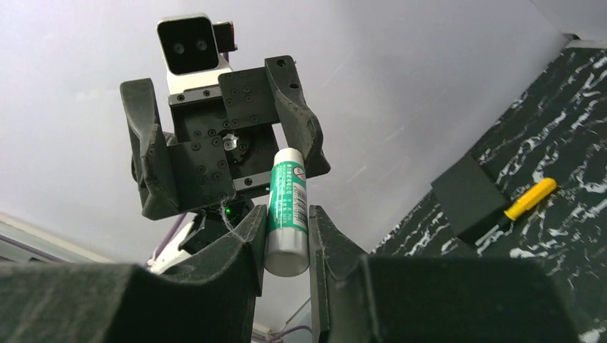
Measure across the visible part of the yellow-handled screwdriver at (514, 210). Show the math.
Actual size ≈ 14.9 cm
Opposite edges: (475, 242), (553, 180)
Size in the image = sqrt((553 - 475)^2 + (242 - 180)^2) = 100 px
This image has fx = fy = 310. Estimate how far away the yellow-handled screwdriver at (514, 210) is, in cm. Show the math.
Depth = focal length * actual size / size in the image = 310 * 14.9 / 100 = 46.2 cm
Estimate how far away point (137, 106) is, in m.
0.207
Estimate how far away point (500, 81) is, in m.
0.653
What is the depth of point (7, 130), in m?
0.632
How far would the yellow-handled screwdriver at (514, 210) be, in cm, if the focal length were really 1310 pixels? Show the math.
Depth = focal length * actual size / size in the image = 1310 * 14.9 / 100 = 195.2 cm
